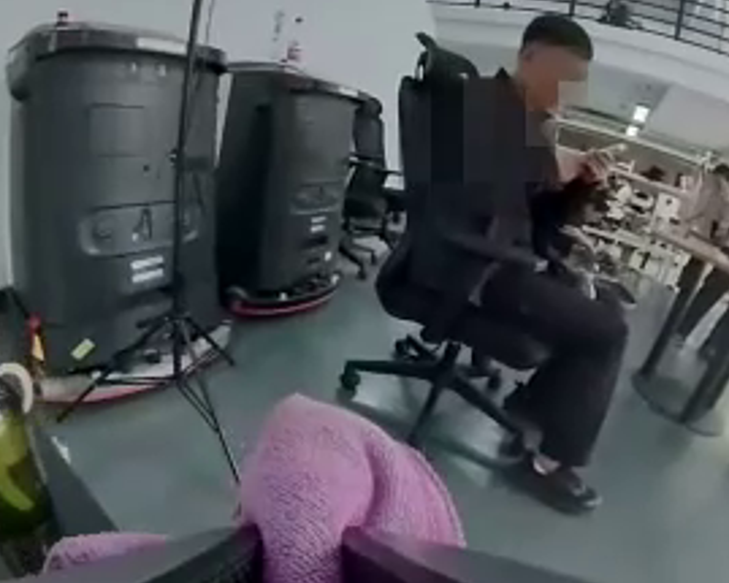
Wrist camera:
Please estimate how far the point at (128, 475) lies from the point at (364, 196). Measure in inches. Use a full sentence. The actual distance between the point at (128, 475) and the point at (364, 196) is close to 81.1 inches.
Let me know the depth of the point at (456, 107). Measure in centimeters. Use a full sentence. The point at (456, 107) lies at roughly 105.5 centimeters from the camera.
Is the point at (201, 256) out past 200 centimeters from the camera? No.
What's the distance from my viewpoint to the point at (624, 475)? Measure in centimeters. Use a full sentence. From where the picture was taken, the point at (624, 475) is about 127.2 centimeters away.
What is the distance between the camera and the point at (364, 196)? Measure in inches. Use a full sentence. The estimated depth of the point at (364, 196) from the camera is 99.4 inches.
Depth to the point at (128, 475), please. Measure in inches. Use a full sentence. From the lens, the point at (128, 475) is about 33.4 inches away.
